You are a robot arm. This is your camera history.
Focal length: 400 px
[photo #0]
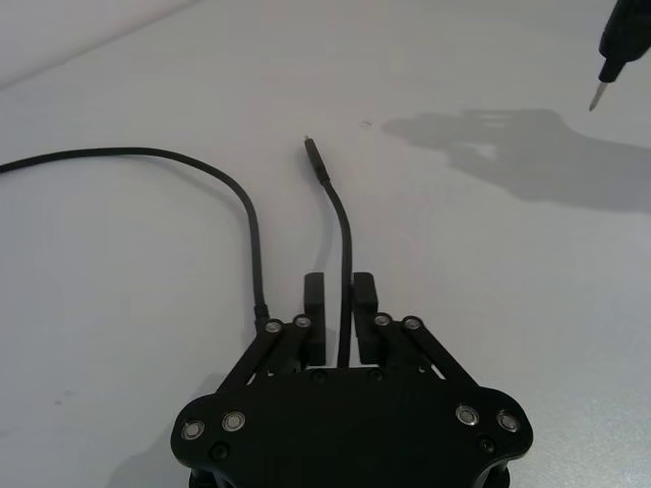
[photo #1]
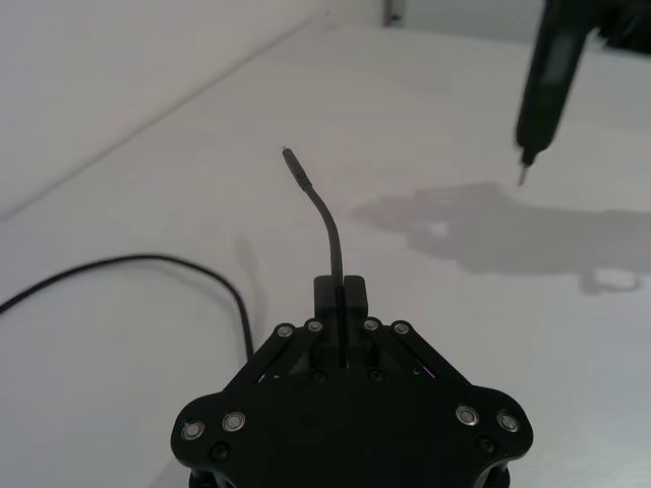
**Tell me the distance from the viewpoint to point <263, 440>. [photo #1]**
Around 94 mm.

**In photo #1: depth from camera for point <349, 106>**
Around 458 mm.

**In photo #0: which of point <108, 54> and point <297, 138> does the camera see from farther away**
Point <108, 54>.

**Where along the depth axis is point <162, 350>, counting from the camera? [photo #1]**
Around 256 mm.

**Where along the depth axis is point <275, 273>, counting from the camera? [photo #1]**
Around 292 mm.

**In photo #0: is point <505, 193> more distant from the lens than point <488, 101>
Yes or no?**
No.

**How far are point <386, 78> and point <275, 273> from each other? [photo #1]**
Around 332 mm.

